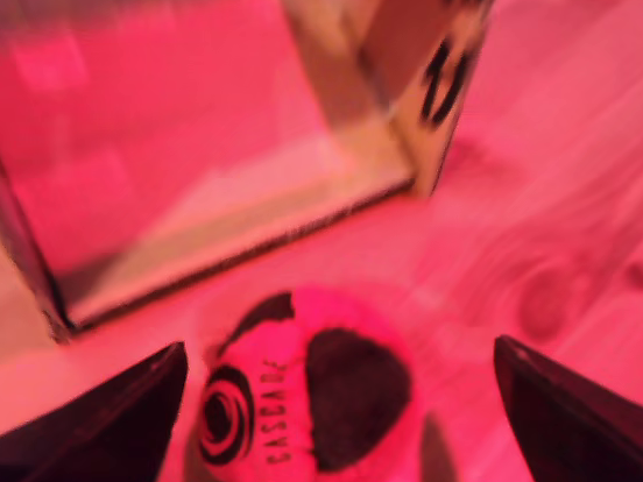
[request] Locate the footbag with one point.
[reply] (x=309, y=409)
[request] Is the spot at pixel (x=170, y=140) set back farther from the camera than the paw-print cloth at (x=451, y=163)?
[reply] Not in the image.
